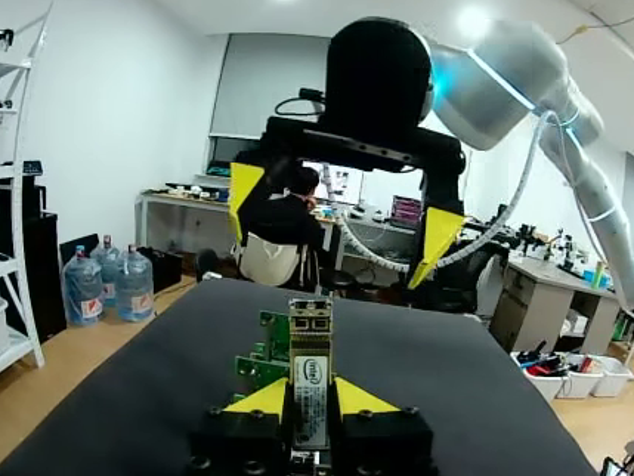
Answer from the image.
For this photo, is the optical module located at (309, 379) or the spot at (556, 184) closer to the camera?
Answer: The optical module located at (309, 379).
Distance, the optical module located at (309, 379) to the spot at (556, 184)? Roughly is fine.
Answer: 3632 millimeters.
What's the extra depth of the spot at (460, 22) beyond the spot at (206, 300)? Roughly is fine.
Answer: 1301 millimeters.
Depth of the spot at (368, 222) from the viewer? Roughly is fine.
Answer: 2521 millimeters.
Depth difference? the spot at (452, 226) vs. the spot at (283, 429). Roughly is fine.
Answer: 68 millimeters.
